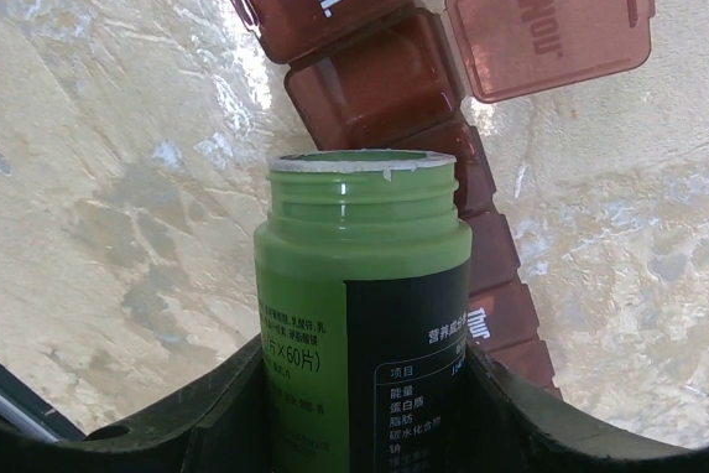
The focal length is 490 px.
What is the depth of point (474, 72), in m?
0.11
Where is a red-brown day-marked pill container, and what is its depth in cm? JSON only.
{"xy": [296, 15], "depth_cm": 10.6}
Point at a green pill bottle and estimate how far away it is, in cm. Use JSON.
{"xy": [363, 244], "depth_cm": 9.0}
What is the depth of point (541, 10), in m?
0.10
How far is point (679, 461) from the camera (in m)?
0.04
